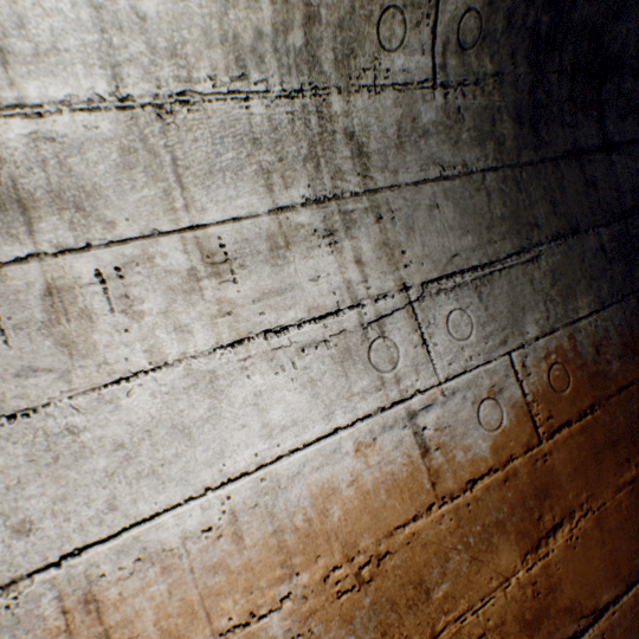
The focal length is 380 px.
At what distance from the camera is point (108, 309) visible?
0.92m

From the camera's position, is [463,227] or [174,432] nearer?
[174,432]

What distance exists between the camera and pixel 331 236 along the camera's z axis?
1.19 m

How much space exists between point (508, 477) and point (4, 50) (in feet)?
5.89

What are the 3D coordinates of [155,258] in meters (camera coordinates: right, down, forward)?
(-0.43, -0.16, 0.98)

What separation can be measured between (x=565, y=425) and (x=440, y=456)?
58 centimetres

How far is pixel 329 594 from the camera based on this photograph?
101 cm

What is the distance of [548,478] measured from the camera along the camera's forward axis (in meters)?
1.36

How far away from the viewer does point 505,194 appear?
4.96 ft

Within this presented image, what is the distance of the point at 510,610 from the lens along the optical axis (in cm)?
121

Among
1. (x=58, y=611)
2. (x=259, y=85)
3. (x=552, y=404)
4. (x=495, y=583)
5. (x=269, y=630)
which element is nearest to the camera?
(x=58, y=611)

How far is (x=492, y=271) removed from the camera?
1.43 m

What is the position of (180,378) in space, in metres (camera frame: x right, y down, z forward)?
(-0.36, 0.15, 0.96)

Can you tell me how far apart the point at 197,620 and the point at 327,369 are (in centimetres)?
69

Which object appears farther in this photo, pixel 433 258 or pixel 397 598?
pixel 433 258

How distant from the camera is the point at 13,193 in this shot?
0.86 metres

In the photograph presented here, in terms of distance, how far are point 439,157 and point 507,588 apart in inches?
57.7

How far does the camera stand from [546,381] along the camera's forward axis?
1.43 metres

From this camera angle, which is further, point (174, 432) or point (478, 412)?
point (478, 412)

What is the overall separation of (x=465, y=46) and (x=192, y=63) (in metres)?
0.97

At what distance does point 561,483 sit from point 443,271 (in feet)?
2.88

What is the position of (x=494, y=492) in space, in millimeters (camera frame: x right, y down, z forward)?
(578, 577, 1261)

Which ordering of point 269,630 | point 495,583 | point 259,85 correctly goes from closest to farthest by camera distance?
1. point 269,630
2. point 259,85
3. point 495,583
